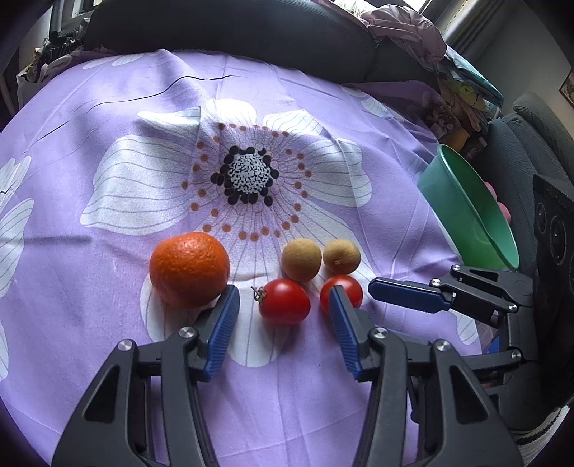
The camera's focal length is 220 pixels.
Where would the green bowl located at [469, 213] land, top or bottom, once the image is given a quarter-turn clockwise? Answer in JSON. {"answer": "bottom"}
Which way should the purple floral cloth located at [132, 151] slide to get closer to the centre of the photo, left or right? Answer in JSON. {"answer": "right"}
